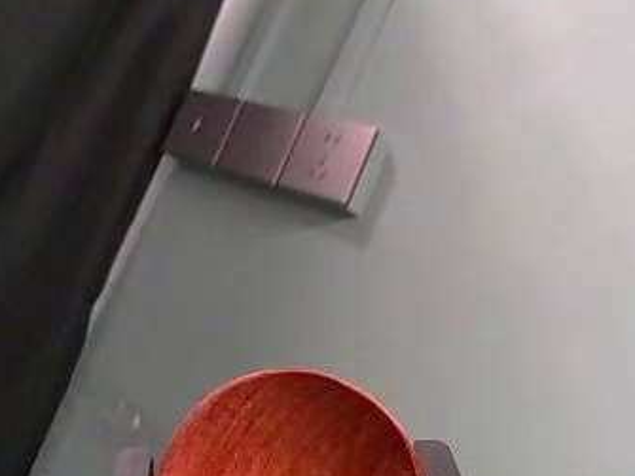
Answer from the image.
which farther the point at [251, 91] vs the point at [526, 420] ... the point at [251, 91]
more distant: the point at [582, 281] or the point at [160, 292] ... the point at [160, 292]
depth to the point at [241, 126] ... 827 millimeters
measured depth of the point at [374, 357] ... 714 millimeters
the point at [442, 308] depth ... 702 millimeters
